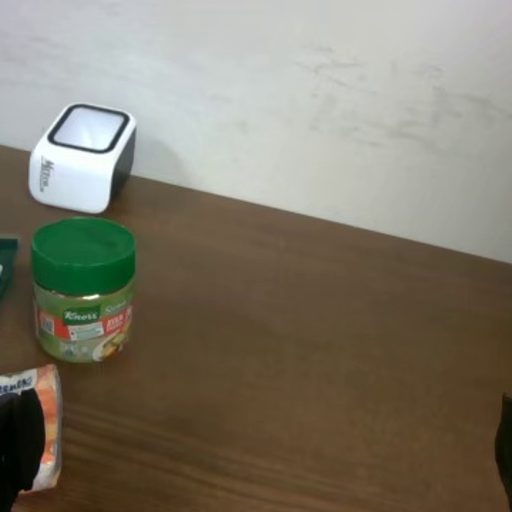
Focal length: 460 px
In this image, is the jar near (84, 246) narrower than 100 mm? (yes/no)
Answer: yes
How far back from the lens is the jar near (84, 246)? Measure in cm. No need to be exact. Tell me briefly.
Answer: The jar near (84, 246) lies at roughly 30 cm from the camera.
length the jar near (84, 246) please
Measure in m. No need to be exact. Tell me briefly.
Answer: The real-world length of the jar near (84, 246) comes to approximately 0.10 m.
